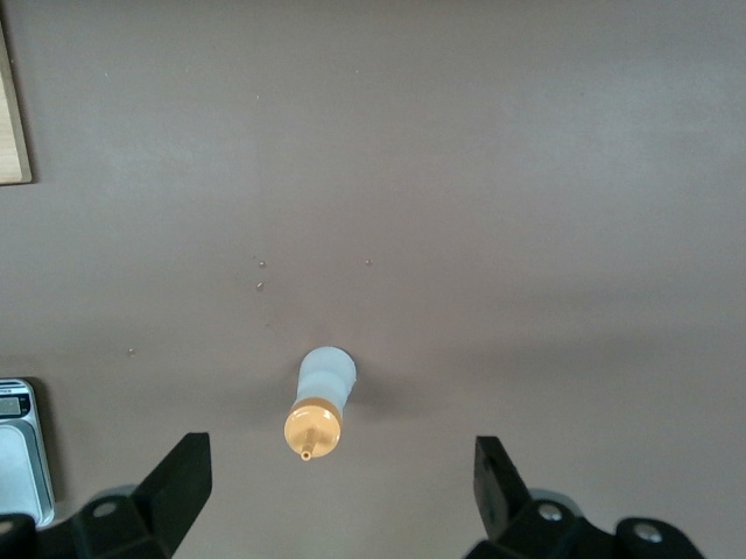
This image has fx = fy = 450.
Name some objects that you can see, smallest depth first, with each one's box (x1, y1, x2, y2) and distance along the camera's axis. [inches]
light wooden board: [0, 27, 31, 184]; 20.7 in
digital kitchen scale: [0, 378, 55, 526]; 22.2 in

